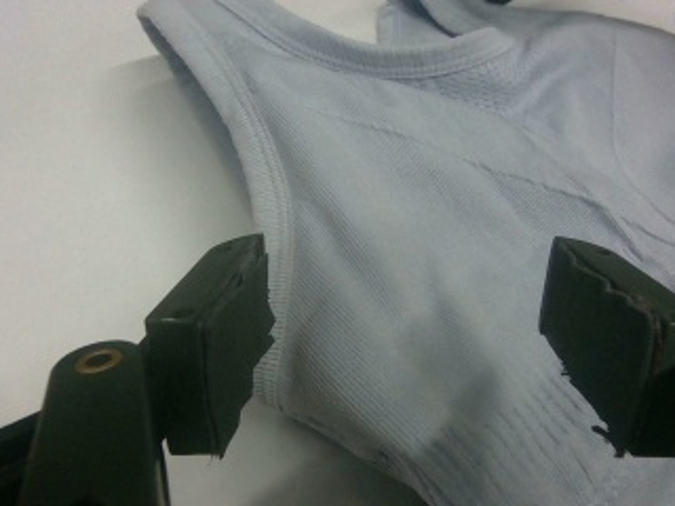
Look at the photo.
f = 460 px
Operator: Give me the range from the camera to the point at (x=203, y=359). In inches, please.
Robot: 2.8 inches
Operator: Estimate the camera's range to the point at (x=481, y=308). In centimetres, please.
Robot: 15.1 centimetres
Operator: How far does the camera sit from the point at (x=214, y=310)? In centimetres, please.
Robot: 7.4 centimetres
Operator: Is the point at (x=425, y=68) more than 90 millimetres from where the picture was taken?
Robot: yes
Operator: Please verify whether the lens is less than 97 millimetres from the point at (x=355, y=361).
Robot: no
